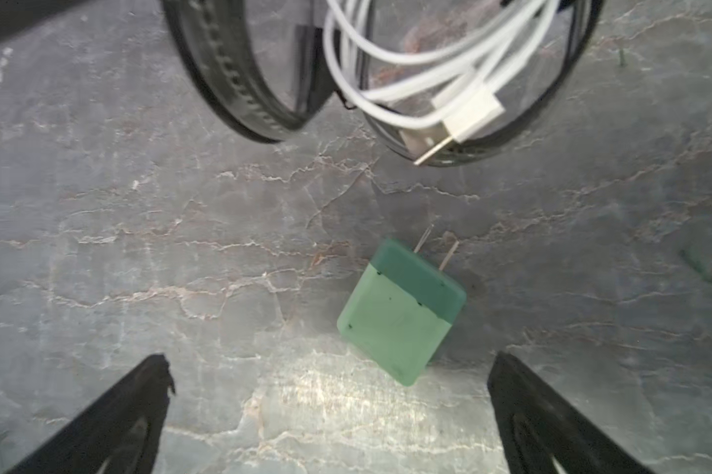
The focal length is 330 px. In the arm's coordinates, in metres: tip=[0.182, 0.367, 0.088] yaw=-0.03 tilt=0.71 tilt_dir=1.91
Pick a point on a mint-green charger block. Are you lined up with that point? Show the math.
Mint-green charger block: at (399, 314)
Spot straight below the gripper: (366, 334)
Offset right in the picture ≈ 0.015 m
Offset up in the picture ≈ 0.008 m
Picture right, in the arm's axes = (cos(yaw), sin(yaw)) = (cos(-0.03), sin(-0.03)) = (1.000, -0.030)
Picture up, in the arm's axes = (-sin(yaw), cos(yaw)) = (0.030, 1.000)
Move = offset right × picture right + offset up × picture up = 0.015 × (1.000, -0.030) + 0.008 × (0.030, 1.000) = (0.015, 0.008) m
New position = tip + move = (0.182, 0.367) + (0.015, 0.008) = (0.197, 0.375) m
Length of the move = √(0.015² + 0.008²) = 0.017 m
Lined up (within 0.02 m)? 0.017 < 0.02, so yes
